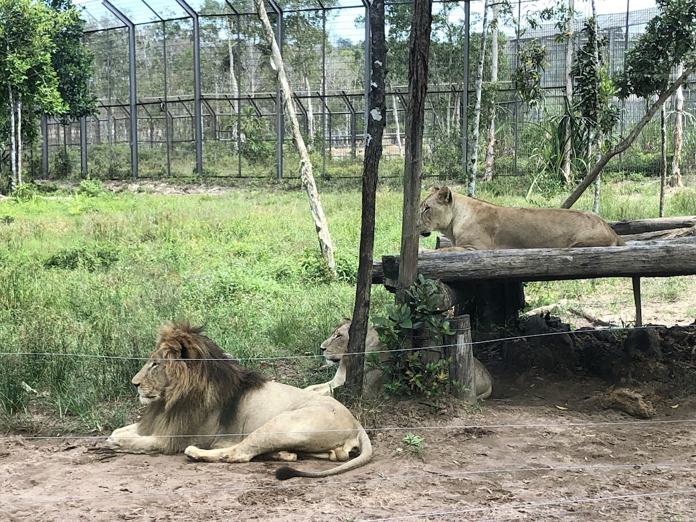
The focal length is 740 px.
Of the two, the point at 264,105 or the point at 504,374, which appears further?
the point at 264,105

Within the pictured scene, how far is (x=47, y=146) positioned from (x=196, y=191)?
9603 millimetres

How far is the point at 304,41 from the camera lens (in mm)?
25828

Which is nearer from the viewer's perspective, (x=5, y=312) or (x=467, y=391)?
(x=467, y=391)

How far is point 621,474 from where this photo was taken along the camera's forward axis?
4.53 meters

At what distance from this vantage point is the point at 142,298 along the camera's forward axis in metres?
8.93

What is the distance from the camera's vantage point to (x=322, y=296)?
31.6ft

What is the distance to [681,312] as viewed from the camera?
945cm

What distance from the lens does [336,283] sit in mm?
10727

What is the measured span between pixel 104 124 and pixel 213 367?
29620 millimetres

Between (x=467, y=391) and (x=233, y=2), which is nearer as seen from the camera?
(x=467, y=391)

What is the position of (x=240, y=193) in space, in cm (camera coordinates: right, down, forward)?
(-331, -207, 2278)

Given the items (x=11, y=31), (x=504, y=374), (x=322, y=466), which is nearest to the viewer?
(x=322, y=466)

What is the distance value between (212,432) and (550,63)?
22.8 m

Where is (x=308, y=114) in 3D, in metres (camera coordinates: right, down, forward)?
(-1.51, -5.57, 28.00)

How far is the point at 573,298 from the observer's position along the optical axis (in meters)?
10.3

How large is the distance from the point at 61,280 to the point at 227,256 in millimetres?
2955

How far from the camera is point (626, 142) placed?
9.98 m

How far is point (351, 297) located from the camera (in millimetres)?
9492

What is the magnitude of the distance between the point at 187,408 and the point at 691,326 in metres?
5.46

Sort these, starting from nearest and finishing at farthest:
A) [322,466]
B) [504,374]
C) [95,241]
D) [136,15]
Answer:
[322,466]
[504,374]
[95,241]
[136,15]

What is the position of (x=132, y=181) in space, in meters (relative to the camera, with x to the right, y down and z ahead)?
(-7.77, -2.85, 26.58)

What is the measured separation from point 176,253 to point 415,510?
8841 millimetres
